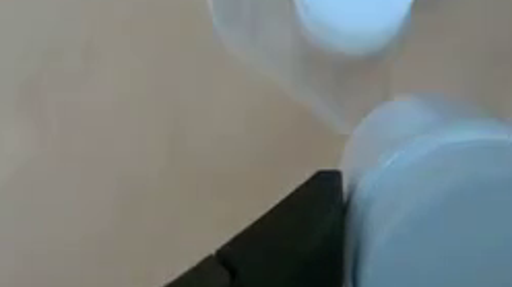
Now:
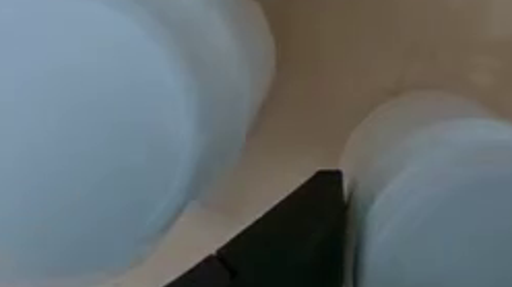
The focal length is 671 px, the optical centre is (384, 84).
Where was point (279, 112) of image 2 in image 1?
[382, 66]
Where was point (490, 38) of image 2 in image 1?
[499, 56]
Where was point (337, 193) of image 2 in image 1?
on the gripper
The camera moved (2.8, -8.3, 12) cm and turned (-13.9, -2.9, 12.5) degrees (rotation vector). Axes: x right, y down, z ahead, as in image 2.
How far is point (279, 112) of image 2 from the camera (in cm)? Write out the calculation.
Same point in image 1: (382, 66)
Lens distortion: small
With the camera's turn undone = (382, 66) rotated by (13.9, 2.9, -12.5) degrees = (394, -103)
Parallax in y = -103 - 112 = -215 px
Pixels from centre = -103 - 84 = -187 px
Depth = (focal length * move down - pixels from centre * move ahead) / parallax = (671 * (-8.3) - (-187) * 12) / (-215) = (-5569.3 - (-2244)) / (-215) = -3325.3 / (-215) = 15.5 cm
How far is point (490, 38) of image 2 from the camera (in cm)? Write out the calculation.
Same point in image 1: (499, 56)
Lens distortion: small
With the camera's turn undone = (499, 56) rotated by (13.9, 2.9, -12.5) degrees = (513, -142)
Parallax in y = -142 - 38 = -180 px
Pixels from centre = -142 - 84 = -226 px
Depth = (focal length * move down - pixels from centre * move ahead) / parallax = (671 * (-8.3) - (-226) * 12) / (-180) = (-5569.3 - (-2712)) / (-180) = -2857.3 / (-180) = 15.9 cm
